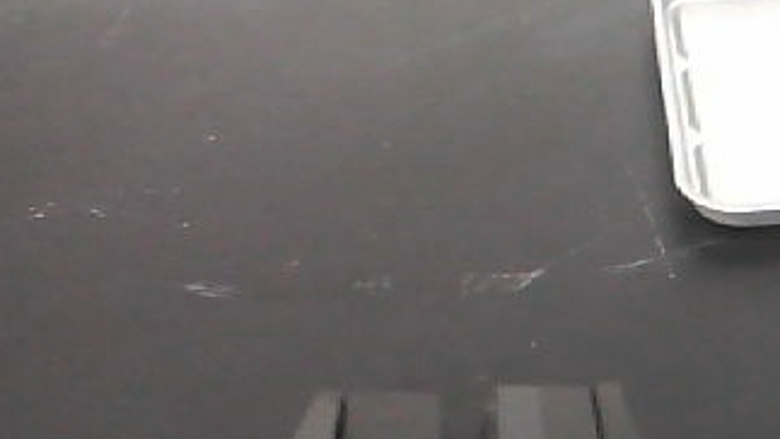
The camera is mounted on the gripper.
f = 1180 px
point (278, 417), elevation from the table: 0.0 centimeters
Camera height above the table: 22.2 centimeters
